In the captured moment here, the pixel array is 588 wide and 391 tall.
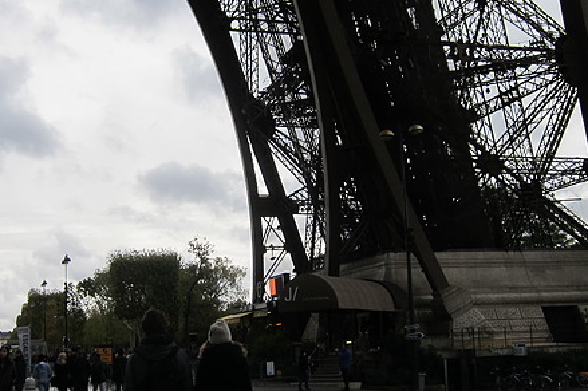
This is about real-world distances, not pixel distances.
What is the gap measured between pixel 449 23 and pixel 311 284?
39.7 ft

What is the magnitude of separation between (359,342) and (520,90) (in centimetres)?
1328

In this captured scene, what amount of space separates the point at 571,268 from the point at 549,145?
6.58 metres

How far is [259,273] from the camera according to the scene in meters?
54.3

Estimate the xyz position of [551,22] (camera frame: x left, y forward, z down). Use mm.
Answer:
(-10754, 38703, -7267)

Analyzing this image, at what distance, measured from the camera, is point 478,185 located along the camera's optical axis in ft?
126

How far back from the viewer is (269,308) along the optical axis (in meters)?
44.9

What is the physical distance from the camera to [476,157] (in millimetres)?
37571

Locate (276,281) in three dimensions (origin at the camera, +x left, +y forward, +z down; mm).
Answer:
(918, 46666, 4506)

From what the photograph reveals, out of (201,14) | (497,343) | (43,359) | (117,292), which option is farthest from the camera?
(117,292)

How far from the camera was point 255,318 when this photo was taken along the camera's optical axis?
5364cm

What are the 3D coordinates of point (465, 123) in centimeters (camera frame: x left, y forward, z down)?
(-713, 3812, -298)

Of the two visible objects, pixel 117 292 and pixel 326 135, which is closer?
pixel 326 135

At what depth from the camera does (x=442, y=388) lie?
29014 mm

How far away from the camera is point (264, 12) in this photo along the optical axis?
146 feet

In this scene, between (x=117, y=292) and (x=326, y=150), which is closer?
(x=326, y=150)

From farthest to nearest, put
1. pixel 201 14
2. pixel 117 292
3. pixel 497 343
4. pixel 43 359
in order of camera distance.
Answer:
pixel 117 292 → pixel 201 14 → pixel 497 343 → pixel 43 359

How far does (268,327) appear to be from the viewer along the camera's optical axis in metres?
46.5

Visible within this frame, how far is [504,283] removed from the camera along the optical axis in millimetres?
40121

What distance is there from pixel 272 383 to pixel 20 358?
1937 centimetres

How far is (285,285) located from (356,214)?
4.73 metres

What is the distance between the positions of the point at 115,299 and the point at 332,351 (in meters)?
38.0

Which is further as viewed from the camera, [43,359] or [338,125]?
[338,125]
